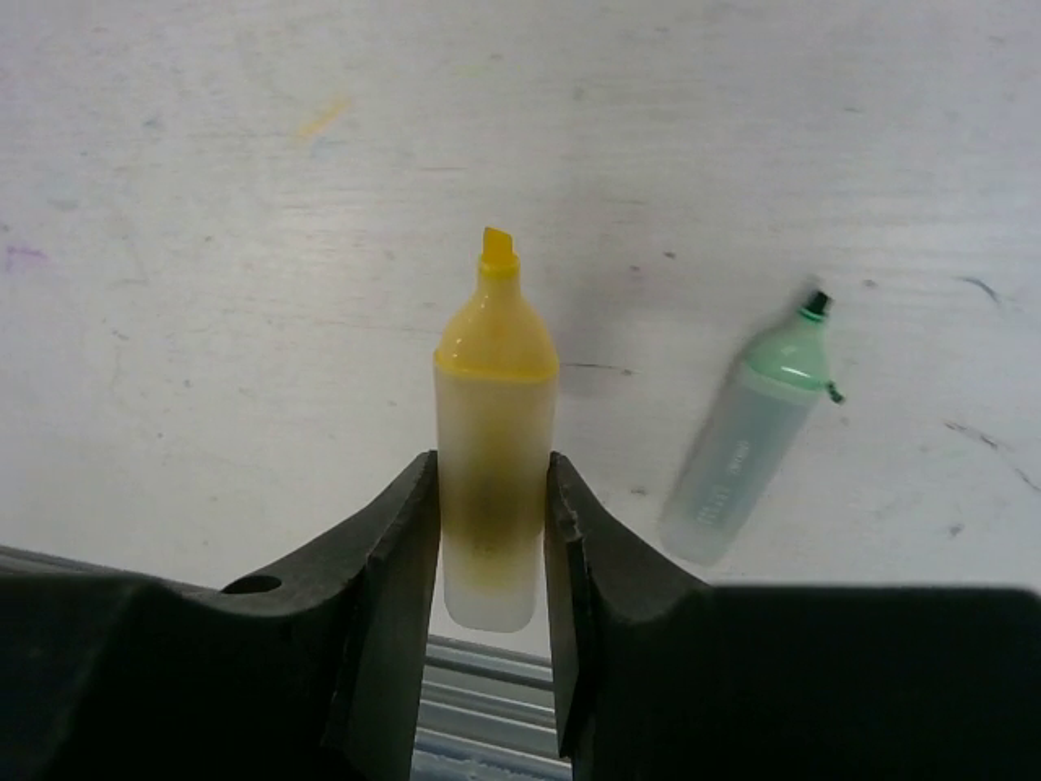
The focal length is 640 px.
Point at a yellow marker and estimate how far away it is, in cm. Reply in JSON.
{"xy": [496, 365], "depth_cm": 11.4}
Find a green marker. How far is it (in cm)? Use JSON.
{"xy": [783, 378], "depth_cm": 17.8}
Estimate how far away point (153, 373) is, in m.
0.27
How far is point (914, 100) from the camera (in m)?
0.15
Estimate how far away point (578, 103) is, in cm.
16.8
